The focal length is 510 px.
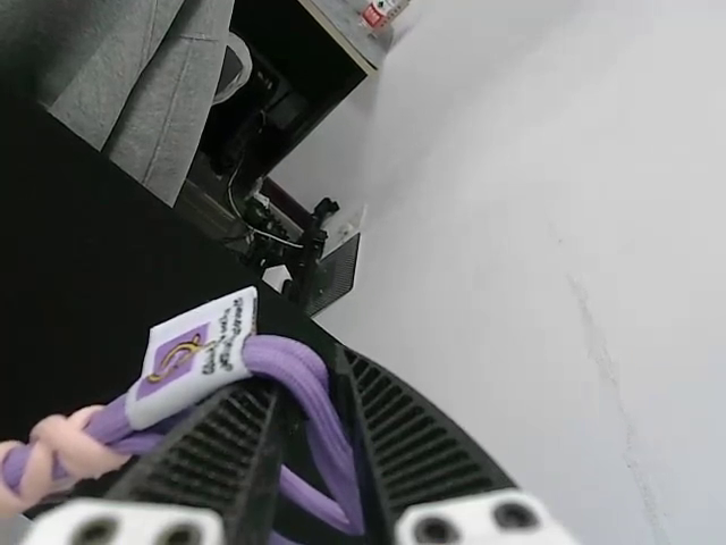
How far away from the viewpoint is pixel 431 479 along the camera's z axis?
0.09 m

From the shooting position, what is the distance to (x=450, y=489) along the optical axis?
0.09 meters

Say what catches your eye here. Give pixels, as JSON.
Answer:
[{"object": "purple strap", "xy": [297, 380]}, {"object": "little white label", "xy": [199, 355]}]
